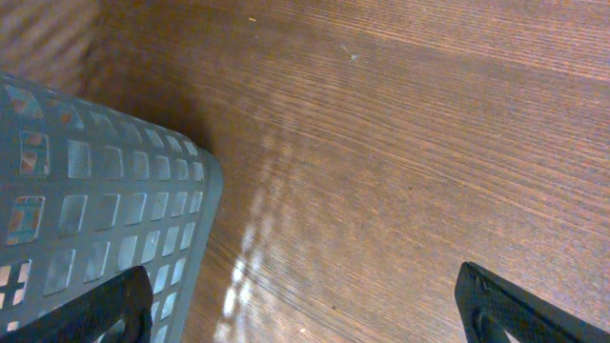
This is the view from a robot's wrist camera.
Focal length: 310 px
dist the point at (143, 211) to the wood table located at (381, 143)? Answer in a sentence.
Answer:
The segment joining the point at (143, 211) and the wood table located at (381, 143) has a length of 205 mm.
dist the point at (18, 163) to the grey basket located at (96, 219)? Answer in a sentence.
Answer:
The segment joining the point at (18, 163) and the grey basket located at (96, 219) has a length of 59 mm.
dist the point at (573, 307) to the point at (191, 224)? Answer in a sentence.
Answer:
The segment joining the point at (573, 307) and the point at (191, 224) has a length of 318 mm.
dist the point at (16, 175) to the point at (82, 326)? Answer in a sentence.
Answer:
The segment joining the point at (16, 175) and the point at (82, 326) has a length of 127 mm.
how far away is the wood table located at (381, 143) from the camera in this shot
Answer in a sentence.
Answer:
Along the camera's viewing axis, the wood table located at (381, 143) is 279 mm out.
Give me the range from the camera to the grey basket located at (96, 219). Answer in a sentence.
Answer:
Seen from the camera, the grey basket located at (96, 219) lies at a depth of 195 mm.
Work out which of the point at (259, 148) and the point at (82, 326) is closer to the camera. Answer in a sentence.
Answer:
Measured from the camera, the closer of the point at (259, 148) and the point at (82, 326) is the point at (82, 326).
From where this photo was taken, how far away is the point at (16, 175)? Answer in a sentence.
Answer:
The camera's distance to the point at (16, 175) comes out to 149 mm.
